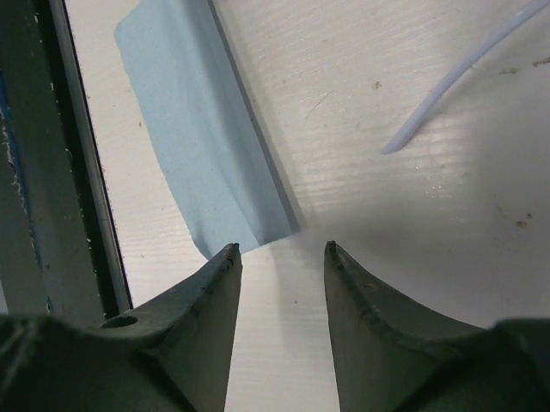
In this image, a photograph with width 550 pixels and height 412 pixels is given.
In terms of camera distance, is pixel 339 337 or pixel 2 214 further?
pixel 2 214

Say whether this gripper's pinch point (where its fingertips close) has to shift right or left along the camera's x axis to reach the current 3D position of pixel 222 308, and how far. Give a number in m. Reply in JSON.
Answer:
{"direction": "left", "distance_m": 0.018}

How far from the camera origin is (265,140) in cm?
17.0

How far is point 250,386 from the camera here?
0.196 m

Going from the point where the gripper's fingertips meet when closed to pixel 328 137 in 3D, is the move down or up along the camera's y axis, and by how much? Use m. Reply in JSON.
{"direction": "up", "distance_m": 0.048}

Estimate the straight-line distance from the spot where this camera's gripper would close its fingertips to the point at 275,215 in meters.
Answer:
0.026

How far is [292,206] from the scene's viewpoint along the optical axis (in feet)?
0.551

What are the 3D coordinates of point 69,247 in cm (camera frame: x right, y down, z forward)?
(-14.7, 3.0, 26.8)

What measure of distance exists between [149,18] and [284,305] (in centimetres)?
16.2

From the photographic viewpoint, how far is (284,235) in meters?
0.168

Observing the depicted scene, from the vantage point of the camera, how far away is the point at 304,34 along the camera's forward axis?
0.153m

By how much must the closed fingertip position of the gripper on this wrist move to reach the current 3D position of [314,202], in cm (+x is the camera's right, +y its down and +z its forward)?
(1.5, -2.1, 1.3)

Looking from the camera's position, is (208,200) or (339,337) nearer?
(339,337)

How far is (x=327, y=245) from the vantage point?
0.464ft

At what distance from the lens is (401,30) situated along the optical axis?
13.5cm

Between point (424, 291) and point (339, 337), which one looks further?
point (424, 291)

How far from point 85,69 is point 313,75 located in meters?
0.150

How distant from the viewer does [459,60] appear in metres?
0.127

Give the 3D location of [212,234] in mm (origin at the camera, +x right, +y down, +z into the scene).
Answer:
(-32, 15, 193)

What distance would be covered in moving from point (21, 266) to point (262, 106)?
0.845 feet

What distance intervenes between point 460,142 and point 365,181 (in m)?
0.037

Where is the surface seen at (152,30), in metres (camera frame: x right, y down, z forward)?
(-0.063, -0.091, 0.194)

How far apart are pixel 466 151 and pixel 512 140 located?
1.5 cm

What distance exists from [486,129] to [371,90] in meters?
0.044

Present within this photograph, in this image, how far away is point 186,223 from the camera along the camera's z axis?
0.653 feet

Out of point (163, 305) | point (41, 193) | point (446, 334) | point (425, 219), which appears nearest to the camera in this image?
point (446, 334)

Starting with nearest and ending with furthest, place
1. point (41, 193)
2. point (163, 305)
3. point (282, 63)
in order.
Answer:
point (163, 305) → point (282, 63) → point (41, 193)
